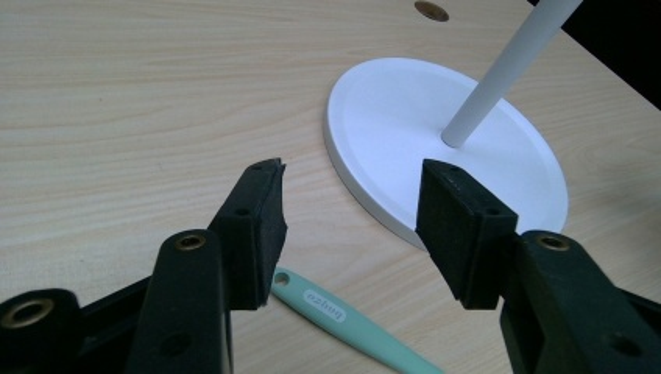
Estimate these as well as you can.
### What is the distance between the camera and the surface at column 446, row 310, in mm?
200 mm

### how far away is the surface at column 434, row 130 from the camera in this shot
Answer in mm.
279 mm

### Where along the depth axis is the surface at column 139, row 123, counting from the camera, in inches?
8.6 in

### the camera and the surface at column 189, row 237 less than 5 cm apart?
nope

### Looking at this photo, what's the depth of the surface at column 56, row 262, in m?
0.161 m

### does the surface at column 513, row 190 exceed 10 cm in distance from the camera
yep

